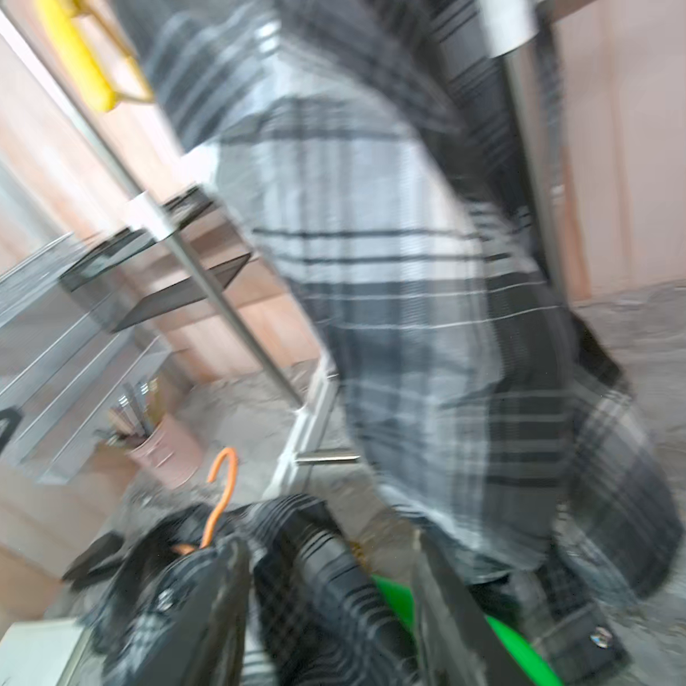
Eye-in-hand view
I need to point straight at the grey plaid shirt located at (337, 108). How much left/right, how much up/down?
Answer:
Move 0.0 in to the right and 3.7 in up.
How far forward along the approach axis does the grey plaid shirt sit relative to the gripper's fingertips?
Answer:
Roughly 3.3 in ahead of the tips.
